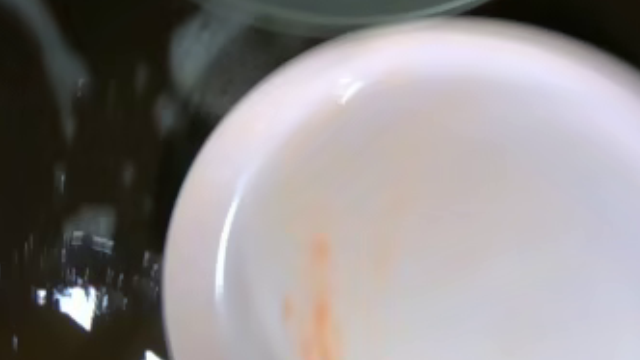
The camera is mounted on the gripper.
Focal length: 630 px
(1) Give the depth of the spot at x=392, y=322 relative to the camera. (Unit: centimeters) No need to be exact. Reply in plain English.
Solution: From the lens, the spot at x=392, y=322 is about 22cm away.
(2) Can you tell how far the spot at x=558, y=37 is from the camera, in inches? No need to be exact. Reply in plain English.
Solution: The range from the camera to the spot at x=558, y=37 is 7in.
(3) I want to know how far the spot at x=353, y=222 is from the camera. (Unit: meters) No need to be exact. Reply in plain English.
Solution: The spot at x=353, y=222 sits 0.21m from the camera.
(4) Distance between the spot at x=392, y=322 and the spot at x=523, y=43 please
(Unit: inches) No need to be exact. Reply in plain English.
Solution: The 3D distance between the spot at x=392, y=322 and the spot at x=523, y=43 comes to 4in.
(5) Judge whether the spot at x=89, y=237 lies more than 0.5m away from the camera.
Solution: nope
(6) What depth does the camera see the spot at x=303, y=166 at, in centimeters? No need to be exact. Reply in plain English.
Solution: Measured from the camera, the spot at x=303, y=166 is 21cm away.
